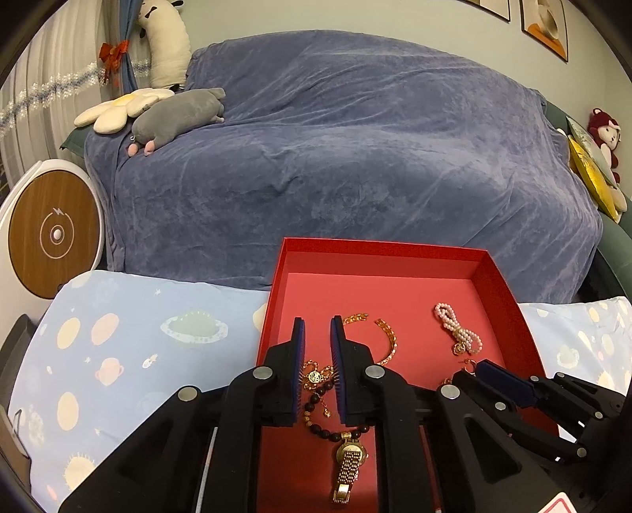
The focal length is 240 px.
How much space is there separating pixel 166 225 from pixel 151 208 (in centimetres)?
8.7

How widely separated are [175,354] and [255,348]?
0.266 ft

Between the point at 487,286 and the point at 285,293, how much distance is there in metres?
0.23

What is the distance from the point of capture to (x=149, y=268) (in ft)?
2.62

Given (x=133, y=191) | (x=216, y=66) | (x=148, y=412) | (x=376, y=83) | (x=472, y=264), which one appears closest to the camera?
(x=148, y=412)

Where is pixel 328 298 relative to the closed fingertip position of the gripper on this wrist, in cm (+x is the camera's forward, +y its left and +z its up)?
(12.0, -1.1, 0.0)

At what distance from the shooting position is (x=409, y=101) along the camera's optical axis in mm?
775

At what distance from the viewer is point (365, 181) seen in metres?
0.60

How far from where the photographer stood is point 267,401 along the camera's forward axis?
0.07m

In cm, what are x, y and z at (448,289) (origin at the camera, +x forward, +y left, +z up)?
(26.2, -15.6, -2.9)

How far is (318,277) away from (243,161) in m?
0.50

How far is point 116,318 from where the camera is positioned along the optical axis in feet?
0.70

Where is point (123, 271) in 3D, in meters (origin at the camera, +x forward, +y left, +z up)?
(0.779, 0.802, -0.026)

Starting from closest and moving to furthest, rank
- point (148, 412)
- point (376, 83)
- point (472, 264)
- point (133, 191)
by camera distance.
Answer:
point (148, 412) < point (472, 264) < point (133, 191) < point (376, 83)

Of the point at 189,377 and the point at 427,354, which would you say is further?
the point at 427,354

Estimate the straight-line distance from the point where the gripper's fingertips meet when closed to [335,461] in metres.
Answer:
0.11

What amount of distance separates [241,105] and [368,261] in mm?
1073

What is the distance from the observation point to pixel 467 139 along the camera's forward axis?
0.76m

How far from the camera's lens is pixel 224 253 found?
763mm

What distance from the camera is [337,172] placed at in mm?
602

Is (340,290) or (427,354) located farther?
(340,290)

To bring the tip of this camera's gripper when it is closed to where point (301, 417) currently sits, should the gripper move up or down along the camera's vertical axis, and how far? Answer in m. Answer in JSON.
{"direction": "down", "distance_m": 0.083}

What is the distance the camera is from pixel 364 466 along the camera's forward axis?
0.13 metres

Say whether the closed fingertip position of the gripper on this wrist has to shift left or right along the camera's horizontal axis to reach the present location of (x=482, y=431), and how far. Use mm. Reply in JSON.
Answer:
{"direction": "right", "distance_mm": 50}

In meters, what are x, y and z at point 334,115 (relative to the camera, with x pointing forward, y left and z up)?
(0.813, -0.066, 0.576)

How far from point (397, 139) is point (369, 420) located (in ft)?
2.67

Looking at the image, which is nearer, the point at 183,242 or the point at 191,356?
the point at 191,356
